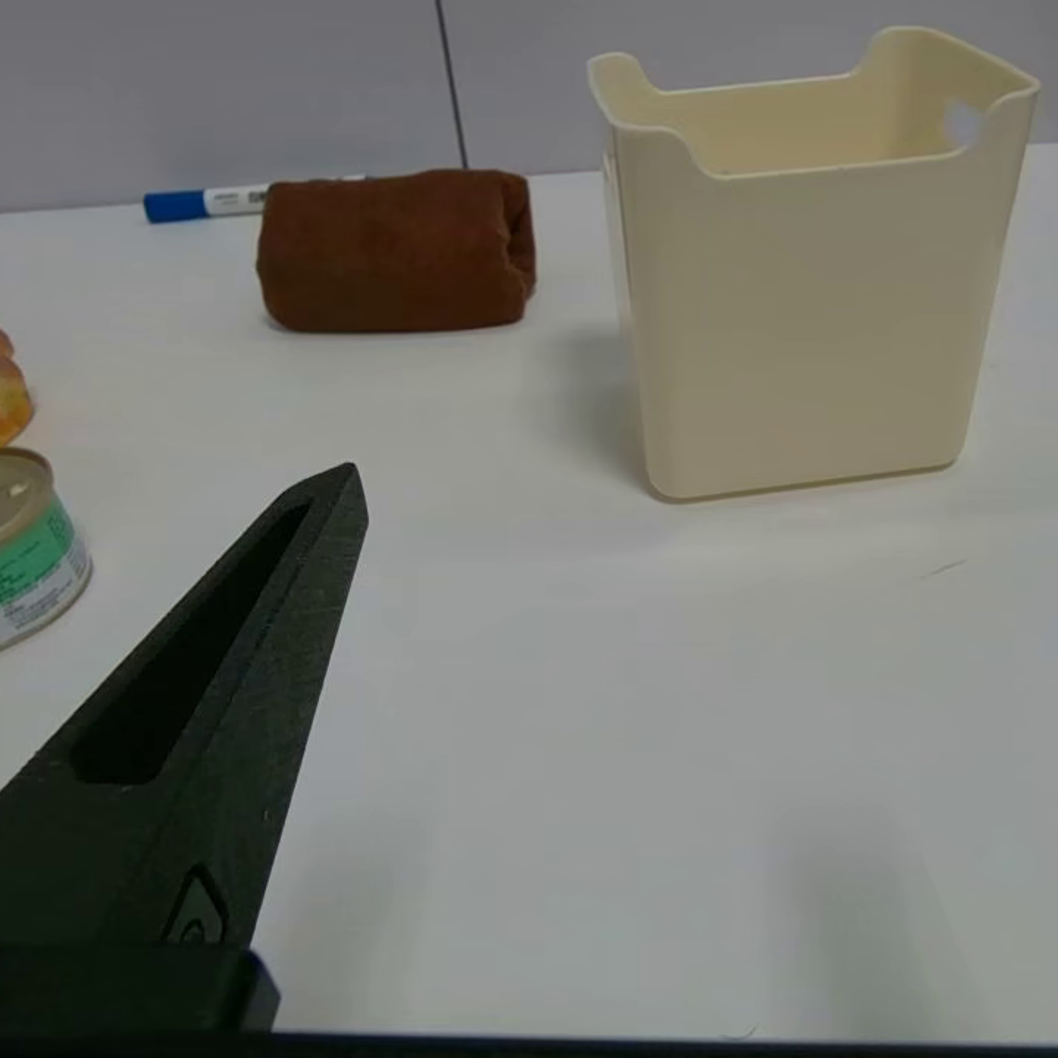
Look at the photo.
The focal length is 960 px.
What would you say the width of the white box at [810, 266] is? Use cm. 11.3 cm
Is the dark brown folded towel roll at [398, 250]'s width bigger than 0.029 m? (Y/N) Y
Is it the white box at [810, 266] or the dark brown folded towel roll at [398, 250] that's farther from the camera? The dark brown folded towel roll
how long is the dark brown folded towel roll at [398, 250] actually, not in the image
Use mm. 126 mm
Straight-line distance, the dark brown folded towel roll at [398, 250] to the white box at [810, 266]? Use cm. 21.9 cm
